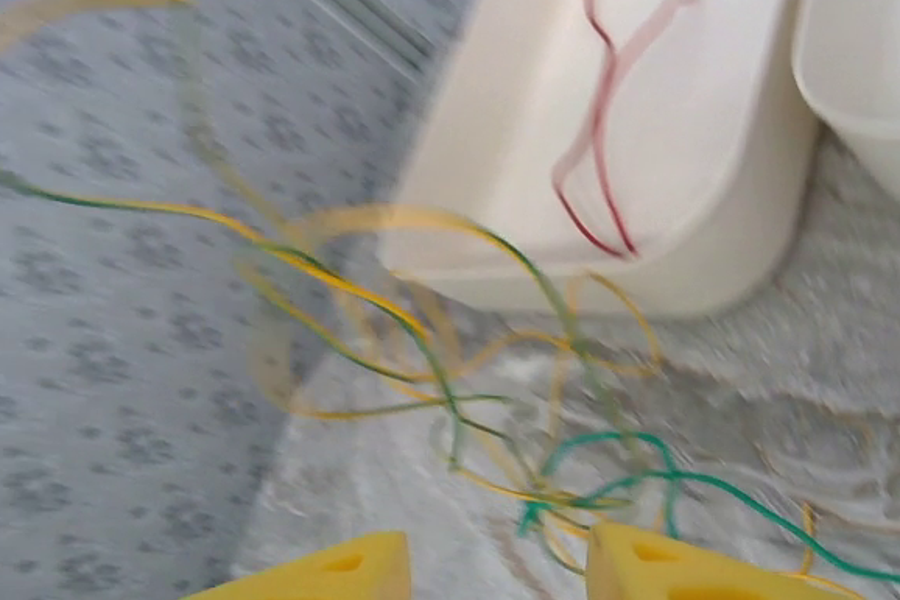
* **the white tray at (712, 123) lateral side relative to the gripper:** Right.
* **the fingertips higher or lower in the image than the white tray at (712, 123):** Lower.
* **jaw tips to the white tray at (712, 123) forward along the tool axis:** 28 centimeters.
